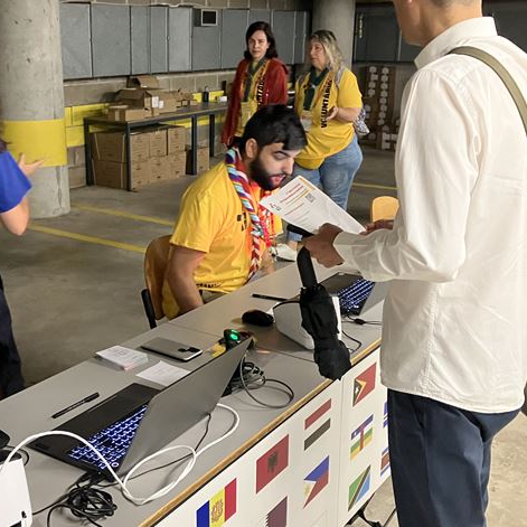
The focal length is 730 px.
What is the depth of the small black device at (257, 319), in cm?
242.6
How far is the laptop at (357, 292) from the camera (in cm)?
266.2
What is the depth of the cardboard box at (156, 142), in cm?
853.9
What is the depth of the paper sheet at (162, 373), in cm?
203.5
